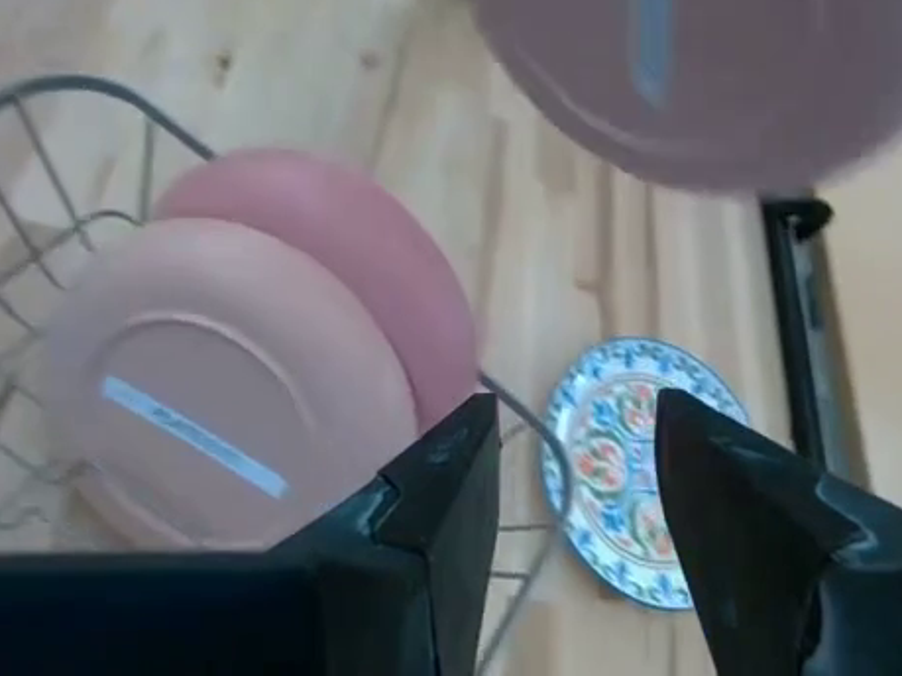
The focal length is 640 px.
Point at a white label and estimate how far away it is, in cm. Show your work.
Pixel: (124, 394)
Opposite edges: (105, 383), (284, 489)
Size in pixels = √((284 − 105)² + (489 − 383)²) = 208 px
Actual size ≈ 9.5 cm
Distance from the camera = focal length × actual size / size in pixels = 640 × 9.5 / 208 = 29.2 cm
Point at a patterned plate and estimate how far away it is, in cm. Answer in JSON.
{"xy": [600, 419], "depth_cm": 48.4}
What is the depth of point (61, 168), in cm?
40.1
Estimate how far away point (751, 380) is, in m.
0.57
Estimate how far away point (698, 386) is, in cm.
52.9
